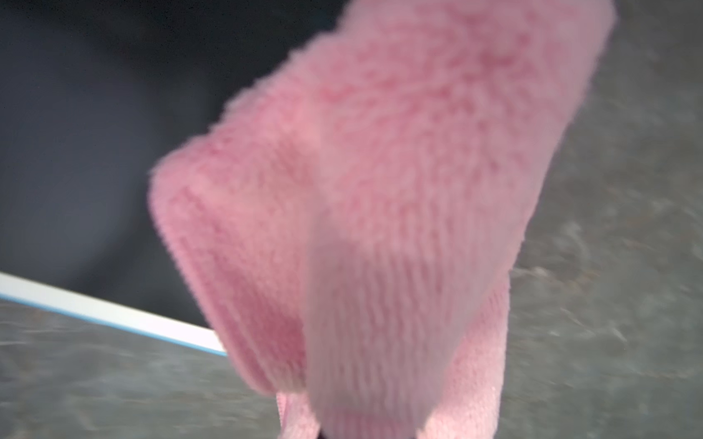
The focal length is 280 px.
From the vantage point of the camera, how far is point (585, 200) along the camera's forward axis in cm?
10.1

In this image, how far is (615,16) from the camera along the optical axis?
0.081 metres

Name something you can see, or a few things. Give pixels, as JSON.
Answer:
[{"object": "cloth", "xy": [392, 192]}]

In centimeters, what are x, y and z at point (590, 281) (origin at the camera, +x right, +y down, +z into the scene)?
(9.8, 2.4, 11.2)

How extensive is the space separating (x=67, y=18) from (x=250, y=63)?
0.052 meters

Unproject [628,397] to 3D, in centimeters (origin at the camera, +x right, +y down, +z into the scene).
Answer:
(13.4, 8.1, 13.2)

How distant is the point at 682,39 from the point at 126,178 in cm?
18.4

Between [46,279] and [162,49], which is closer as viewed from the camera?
[162,49]

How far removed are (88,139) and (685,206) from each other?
21.2 cm

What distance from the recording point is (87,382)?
130mm

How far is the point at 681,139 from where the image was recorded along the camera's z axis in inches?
3.70

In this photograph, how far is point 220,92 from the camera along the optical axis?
0.089m

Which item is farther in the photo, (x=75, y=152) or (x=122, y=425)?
(x=122, y=425)

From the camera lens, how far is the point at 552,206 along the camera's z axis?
0.335ft

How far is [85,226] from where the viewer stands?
0.104m

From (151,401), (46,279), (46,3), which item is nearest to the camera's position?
(46,3)

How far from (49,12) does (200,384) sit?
135mm

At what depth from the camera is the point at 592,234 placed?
0.346 ft
